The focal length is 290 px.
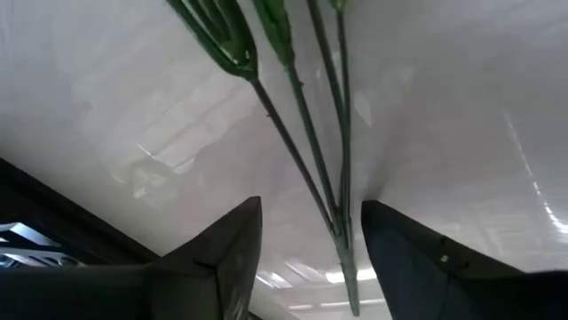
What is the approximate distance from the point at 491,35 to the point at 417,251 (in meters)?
0.051

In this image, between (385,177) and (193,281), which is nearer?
(193,281)

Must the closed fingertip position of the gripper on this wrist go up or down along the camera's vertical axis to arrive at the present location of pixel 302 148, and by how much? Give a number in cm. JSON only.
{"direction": "up", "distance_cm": 2.2}

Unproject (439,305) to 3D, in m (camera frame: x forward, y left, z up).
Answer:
(0.061, -0.033, -0.031)

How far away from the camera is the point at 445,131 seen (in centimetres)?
7.1

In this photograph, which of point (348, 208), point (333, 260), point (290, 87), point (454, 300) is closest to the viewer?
point (454, 300)

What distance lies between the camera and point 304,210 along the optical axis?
11.0 cm

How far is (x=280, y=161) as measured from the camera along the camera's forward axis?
0.094 m

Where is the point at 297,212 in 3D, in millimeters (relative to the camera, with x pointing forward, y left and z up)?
(111, -5, -20)

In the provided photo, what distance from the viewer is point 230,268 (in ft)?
0.212

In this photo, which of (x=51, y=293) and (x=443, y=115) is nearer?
(x=51, y=293)

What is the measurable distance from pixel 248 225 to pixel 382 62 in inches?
2.12

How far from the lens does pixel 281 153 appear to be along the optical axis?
9.2 centimetres

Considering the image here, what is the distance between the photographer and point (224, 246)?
0.214 ft

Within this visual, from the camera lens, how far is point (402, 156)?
0.079 m

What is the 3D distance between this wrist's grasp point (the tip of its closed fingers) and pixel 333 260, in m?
0.039

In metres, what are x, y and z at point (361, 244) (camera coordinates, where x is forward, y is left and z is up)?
(0.121, -0.032, -0.036)

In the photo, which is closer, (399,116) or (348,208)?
(399,116)

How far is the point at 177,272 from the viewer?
0.133 feet

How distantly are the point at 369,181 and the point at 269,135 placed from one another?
35mm

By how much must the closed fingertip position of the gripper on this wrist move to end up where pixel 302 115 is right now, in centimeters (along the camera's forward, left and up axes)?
(-2.9, 0.6, 3.1)

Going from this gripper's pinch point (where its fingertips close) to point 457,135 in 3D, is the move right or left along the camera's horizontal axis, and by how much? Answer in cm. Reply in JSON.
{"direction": "right", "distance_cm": 3.3}

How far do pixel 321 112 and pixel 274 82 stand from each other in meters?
0.015

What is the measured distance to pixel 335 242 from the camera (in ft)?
0.384

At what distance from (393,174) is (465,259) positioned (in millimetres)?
30

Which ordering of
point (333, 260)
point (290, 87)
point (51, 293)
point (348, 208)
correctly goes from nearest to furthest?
point (51, 293) → point (290, 87) → point (348, 208) → point (333, 260)

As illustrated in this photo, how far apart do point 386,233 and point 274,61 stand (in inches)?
2.30
